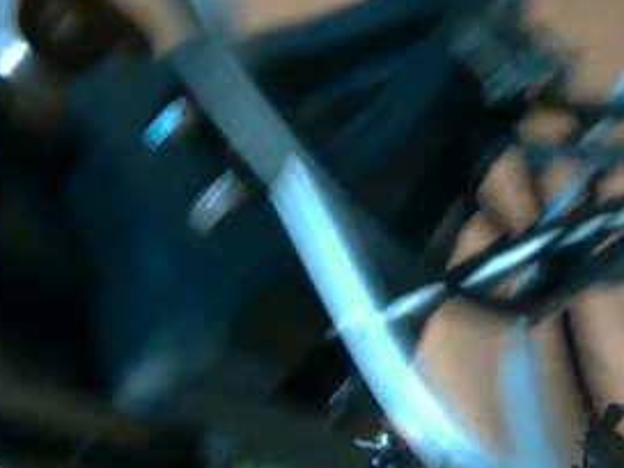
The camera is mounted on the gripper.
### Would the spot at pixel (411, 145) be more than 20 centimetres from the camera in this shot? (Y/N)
N.

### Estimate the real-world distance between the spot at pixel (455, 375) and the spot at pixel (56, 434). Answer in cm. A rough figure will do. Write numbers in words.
Forty centimetres.

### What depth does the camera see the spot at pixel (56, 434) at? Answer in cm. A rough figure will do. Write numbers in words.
Eleven centimetres.

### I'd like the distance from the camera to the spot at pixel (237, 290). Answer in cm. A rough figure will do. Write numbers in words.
Ten centimetres.

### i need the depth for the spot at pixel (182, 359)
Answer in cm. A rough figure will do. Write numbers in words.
Ten centimetres.

